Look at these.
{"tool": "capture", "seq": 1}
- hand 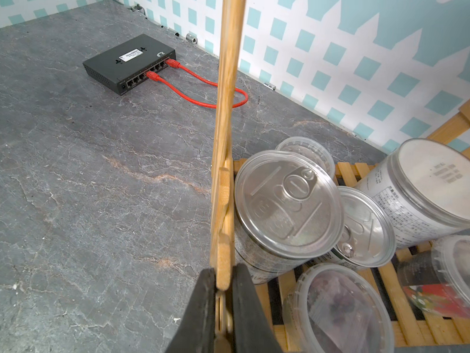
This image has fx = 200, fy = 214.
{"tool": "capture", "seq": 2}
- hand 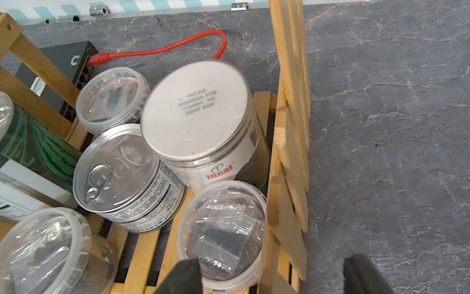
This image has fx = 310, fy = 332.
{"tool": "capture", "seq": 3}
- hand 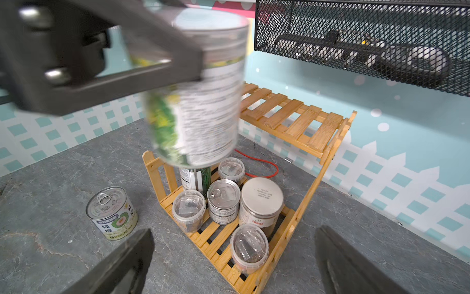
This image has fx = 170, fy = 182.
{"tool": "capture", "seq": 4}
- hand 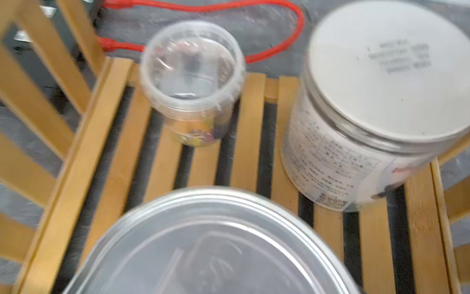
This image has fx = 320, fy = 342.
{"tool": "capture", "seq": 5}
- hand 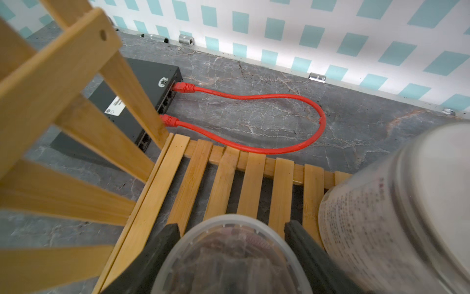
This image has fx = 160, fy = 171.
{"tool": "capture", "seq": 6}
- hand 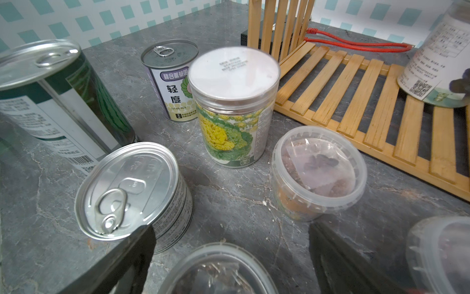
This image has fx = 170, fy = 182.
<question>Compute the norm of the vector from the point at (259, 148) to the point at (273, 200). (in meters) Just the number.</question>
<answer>0.057</answer>
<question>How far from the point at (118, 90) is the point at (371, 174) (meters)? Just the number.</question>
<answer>0.415</answer>
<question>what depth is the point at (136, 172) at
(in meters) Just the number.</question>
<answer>0.138</answer>
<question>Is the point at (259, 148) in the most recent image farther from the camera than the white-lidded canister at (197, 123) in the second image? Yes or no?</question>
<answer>No</answer>
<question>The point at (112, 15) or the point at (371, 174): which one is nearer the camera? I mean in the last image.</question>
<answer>point at (371, 174)</answer>
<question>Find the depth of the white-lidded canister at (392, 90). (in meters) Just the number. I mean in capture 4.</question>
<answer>0.158</answer>
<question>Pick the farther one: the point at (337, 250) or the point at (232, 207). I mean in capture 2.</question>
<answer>point at (337, 250)</answer>
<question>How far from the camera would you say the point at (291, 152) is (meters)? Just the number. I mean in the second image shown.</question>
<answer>0.177</answer>
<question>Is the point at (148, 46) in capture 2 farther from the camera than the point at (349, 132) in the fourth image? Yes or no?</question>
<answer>Yes</answer>
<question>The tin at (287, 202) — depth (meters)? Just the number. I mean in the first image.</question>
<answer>0.141</answer>
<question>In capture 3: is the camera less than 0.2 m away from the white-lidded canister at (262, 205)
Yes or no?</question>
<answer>No</answer>
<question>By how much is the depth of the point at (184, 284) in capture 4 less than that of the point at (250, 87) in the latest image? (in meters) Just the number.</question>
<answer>0.057</answer>
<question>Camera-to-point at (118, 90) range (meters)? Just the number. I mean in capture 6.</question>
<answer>0.307</answer>
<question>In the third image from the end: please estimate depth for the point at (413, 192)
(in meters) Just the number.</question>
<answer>0.248</answer>
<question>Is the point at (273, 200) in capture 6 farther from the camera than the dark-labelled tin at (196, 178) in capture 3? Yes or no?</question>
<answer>No</answer>
